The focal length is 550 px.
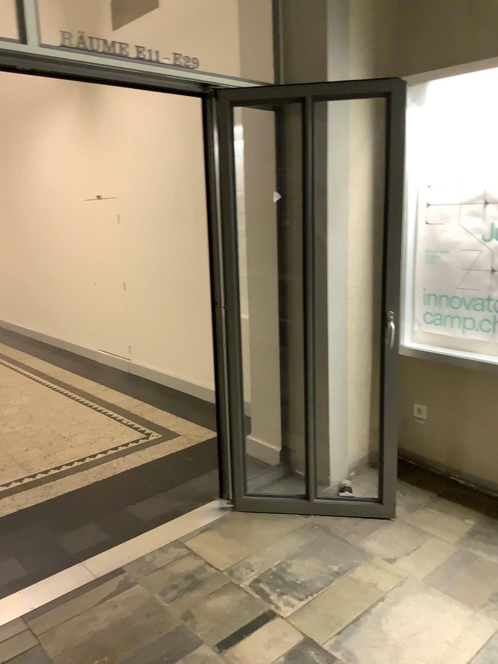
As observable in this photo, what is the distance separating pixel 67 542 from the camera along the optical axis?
2689mm

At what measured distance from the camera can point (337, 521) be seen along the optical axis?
2816 millimetres

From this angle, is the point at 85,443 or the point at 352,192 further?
the point at 85,443

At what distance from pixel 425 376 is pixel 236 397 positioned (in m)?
1.12

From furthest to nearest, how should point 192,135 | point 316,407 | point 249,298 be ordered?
point 192,135, point 249,298, point 316,407

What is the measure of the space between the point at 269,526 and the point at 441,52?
2.59 meters

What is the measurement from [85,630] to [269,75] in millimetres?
2783

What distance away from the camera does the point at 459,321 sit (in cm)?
298

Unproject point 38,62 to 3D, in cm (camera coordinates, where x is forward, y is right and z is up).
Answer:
(210, -79, 100)

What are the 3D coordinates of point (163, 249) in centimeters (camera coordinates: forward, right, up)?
(487, -74, 67)

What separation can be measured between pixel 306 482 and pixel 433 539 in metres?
0.67

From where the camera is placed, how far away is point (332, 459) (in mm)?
3141

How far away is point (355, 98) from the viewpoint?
2482 mm

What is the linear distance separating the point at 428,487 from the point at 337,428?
63 centimetres

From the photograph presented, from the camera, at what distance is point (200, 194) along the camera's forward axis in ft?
14.9

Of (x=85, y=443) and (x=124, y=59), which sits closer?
(x=124, y=59)

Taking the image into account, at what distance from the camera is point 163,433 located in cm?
406

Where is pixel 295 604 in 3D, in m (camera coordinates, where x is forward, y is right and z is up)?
(2.22, 0.19, -1.12)

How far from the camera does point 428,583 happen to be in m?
2.34

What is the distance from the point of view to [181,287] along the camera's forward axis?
483 cm

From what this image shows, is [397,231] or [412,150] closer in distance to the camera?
[397,231]

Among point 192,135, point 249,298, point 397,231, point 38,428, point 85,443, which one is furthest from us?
point 192,135

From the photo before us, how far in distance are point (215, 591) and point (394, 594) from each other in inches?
29.1
